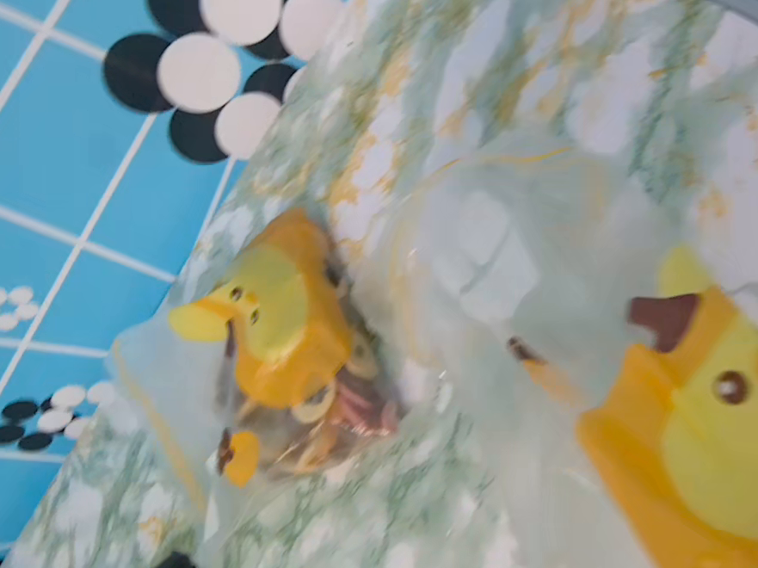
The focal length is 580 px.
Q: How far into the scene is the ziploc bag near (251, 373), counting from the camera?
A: 32.5 cm.
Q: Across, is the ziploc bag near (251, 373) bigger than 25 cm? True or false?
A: False.
